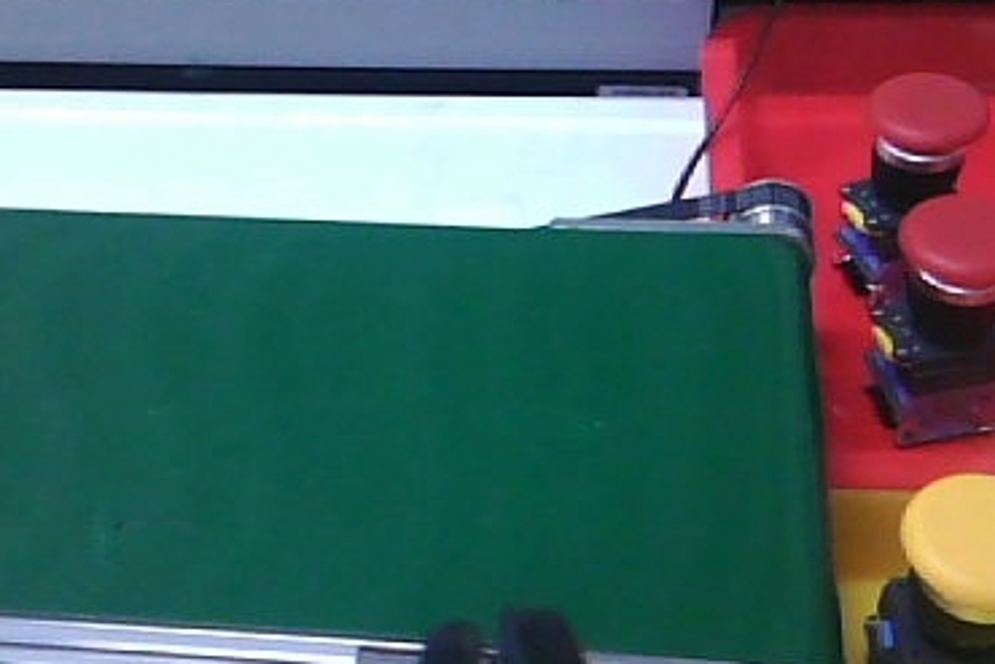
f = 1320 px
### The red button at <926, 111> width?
1.4 inches.

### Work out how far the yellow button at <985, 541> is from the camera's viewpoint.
12.0 inches.

